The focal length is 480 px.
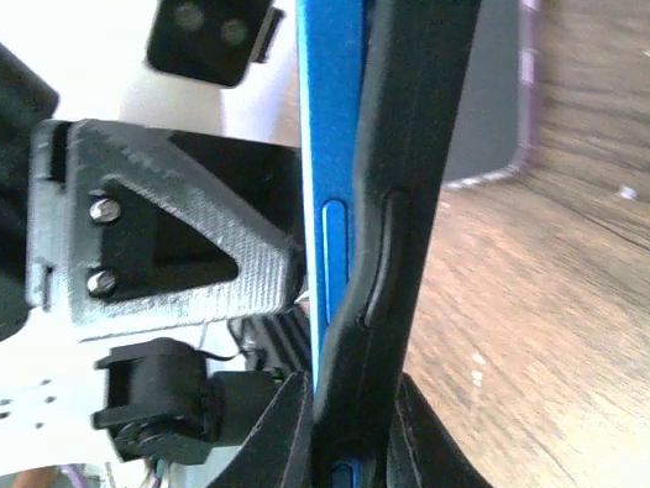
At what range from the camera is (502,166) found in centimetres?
23.8

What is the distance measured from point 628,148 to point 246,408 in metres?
0.337

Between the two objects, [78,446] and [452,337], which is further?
[78,446]

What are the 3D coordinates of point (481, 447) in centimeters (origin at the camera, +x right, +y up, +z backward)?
(7.9, -10.3, -24.2)

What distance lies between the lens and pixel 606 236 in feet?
0.642

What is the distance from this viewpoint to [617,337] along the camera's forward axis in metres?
0.187

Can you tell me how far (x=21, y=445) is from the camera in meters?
0.346

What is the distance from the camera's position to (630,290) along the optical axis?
18.5cm

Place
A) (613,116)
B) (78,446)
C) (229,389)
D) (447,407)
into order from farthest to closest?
1. (229,389)
2. (78,446)
3. (447,407)
4. (613,116)

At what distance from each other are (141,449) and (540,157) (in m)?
0.340

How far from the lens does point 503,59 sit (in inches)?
9.65

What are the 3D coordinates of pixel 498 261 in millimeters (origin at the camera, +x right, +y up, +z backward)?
(90, -9, -247)

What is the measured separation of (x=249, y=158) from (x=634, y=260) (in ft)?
0.513

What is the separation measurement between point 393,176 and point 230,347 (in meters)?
0.569

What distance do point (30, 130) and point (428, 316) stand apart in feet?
0.734

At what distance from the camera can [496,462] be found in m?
0.233

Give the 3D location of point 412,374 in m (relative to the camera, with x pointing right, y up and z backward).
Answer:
(0.054, -0.080, -0.297)

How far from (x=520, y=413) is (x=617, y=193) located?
0.108 m

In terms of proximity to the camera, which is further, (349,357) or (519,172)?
(519,172)

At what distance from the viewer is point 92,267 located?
143mm

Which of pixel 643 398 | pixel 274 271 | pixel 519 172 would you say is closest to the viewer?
pixel 274 271

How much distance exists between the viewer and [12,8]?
50.1cm

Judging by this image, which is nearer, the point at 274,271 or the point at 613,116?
the point at 274,271
